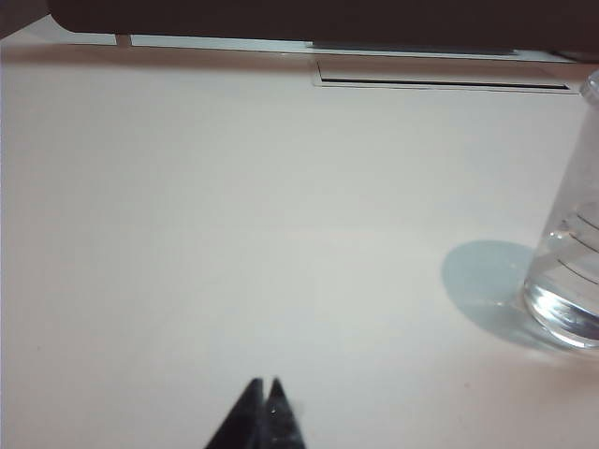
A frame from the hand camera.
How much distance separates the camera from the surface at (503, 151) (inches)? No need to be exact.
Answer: 19 inches
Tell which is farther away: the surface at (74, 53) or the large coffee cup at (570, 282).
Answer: the surface at (74, 53)
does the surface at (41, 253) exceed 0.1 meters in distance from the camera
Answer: yep
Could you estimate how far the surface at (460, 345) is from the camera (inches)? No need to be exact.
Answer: 10 inches
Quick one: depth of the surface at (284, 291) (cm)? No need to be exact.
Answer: 30 centimeters
